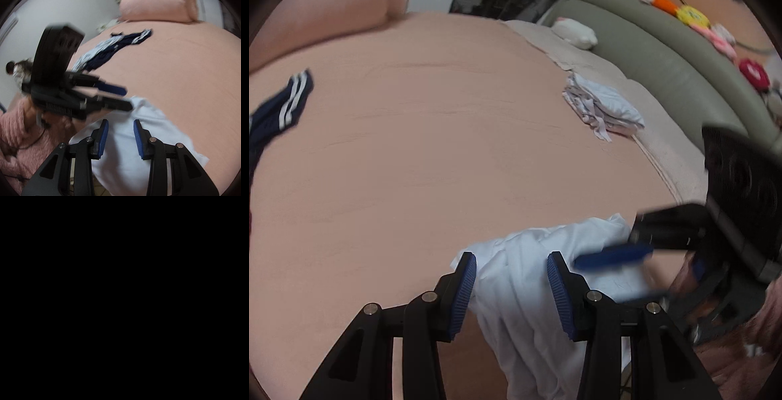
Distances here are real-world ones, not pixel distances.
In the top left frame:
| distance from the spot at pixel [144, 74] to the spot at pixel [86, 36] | 2.175 m. |
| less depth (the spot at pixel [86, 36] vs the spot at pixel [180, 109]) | The spot at pixel [180, 109]. |
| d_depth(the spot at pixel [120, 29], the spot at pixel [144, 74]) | 0.464 m. |
